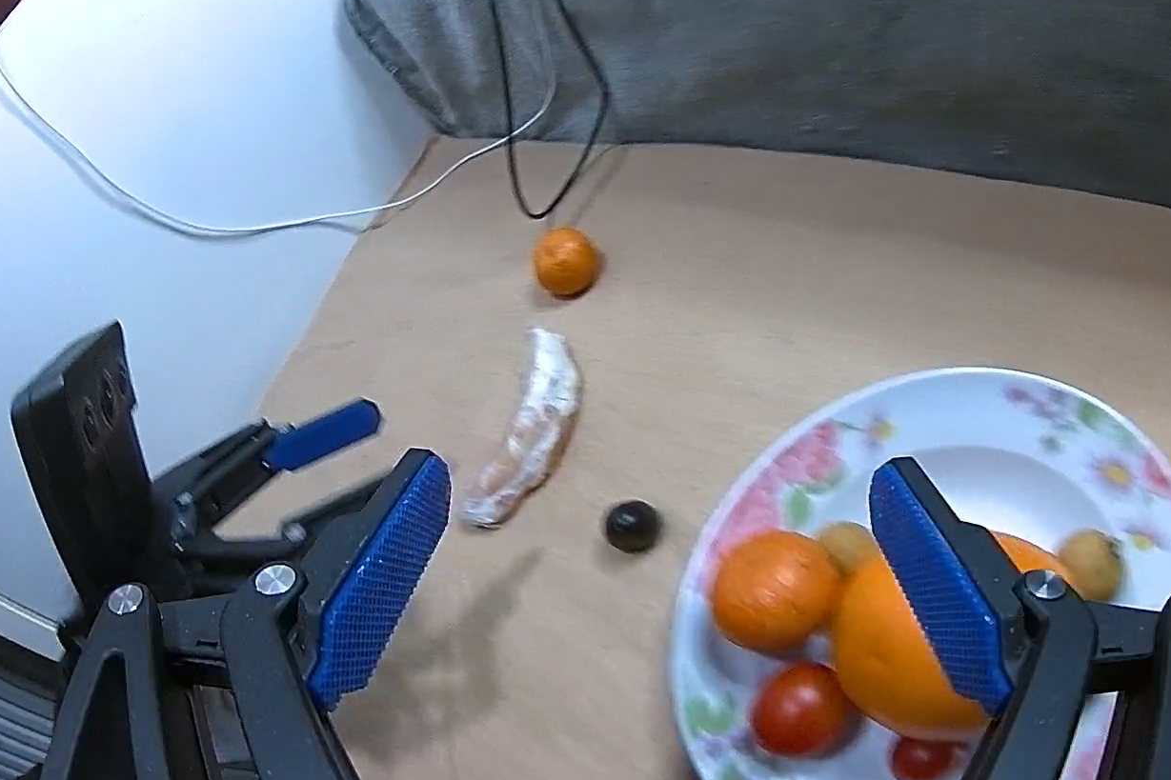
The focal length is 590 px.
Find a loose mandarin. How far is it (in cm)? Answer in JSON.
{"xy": [567, 263], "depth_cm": 31.6}
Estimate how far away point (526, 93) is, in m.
0.410
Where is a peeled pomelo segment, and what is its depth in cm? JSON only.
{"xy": [532, 434], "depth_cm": 26.2}
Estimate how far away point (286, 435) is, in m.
0.225
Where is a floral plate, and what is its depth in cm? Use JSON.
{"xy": [1126, 453], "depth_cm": 14.3}
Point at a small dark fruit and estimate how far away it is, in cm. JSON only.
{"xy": [634, 525], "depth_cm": 22.0}
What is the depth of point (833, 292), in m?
0.262
